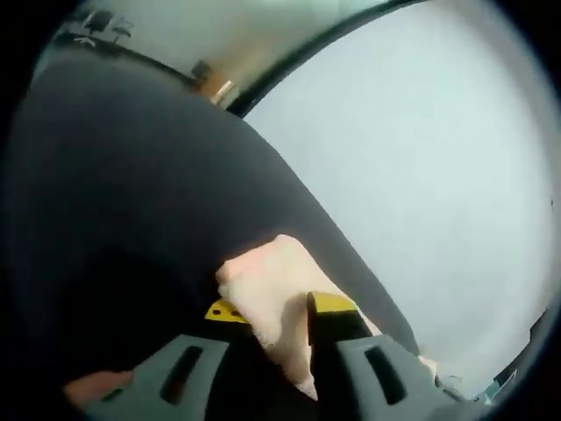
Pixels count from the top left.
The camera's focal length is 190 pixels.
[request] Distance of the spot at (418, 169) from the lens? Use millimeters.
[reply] The depth of the spot at (418, 169) is 517 mm.
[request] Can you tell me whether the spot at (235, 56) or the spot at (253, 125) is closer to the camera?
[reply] Comparing the spot at (235, 56) and the spot at (253, 125), the smaller distance from the camera belongs to the spot at (235, 56).
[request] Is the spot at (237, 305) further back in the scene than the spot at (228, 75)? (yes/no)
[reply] no
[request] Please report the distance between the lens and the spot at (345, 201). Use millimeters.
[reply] The scene depth at the spot at (345, 201) is 615 mm.
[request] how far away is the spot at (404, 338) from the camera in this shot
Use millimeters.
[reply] The camera is separated from the spot at (404, 338) by 394 mm.
